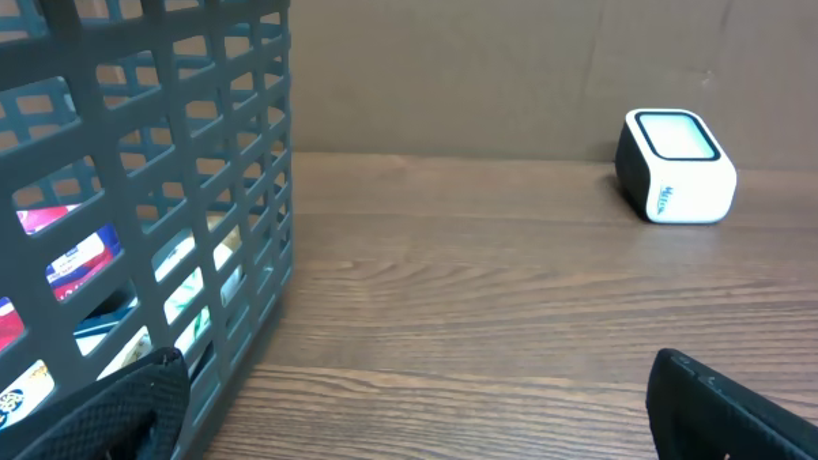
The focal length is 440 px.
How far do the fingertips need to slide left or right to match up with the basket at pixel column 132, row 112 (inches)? Best guess: 3.4 in left.
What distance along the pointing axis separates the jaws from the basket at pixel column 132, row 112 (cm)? I'd say 6.7 cm.
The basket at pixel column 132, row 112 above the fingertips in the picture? Yes.
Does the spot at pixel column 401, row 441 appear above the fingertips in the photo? No.
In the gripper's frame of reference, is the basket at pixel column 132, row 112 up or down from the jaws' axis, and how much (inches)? Move the gripper 1.6 in up.
